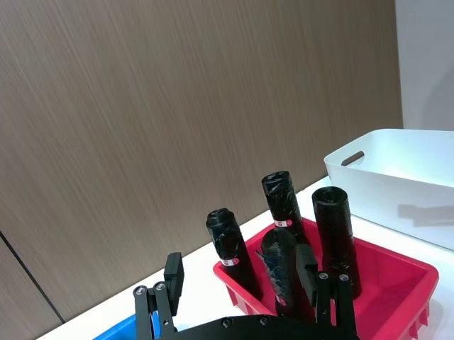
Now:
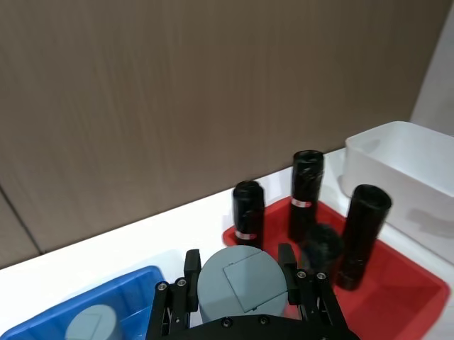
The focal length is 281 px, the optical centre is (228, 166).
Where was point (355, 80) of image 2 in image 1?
[326, 105]
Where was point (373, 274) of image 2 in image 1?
[371, 278]
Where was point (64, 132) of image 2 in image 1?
[68, 205]
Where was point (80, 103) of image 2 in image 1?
[78, 179]
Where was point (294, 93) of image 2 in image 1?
[267, 130]
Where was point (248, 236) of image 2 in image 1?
[232, 262]
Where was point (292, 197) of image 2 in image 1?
[274, 219]
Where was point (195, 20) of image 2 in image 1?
[159, 93]
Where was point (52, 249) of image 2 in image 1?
[72, 317]
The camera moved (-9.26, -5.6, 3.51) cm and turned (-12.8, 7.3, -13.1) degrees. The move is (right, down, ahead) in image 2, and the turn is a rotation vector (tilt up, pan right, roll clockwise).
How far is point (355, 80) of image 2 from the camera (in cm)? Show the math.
Same point in image 1: (326, 105)
Lens distortion: small
Without the rotation = (326, 105) rotated by (12.8, -7.3, 13.1) degrees = (311, 60)
Parallax in x = 311 - 355 = -44 px
Pixels from centre = 311 - 228 = 83 px
Depth = (focal length * move right - pixels from centre * move ahead) / parallax = (281 * (-9.26) - 83 * 3.51) / (-44) = (-2602.06 - 291.33) / (-44) = -2893.39 / (-44) = 65.8 cm
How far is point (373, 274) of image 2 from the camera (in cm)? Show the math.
Same point in image 1: (371, 278)
Lens distortion: small
Without the rotation = (371, 278) rotated by (12.8, -7.3, 13.1) degrees = (302, 229)
Parallax in x = 302 - 373 = -71 px
Pixels from centre = 302 - 228 = 74 px
Depth = (focal length * move right - pixels from centre * move ahead) / parallax = (281 * (-9.26) - 74 * 3.51) / (-71) = (-2602.06 - 259.74) / (-71) = -2861.8 / (-71) = 40.3 cm
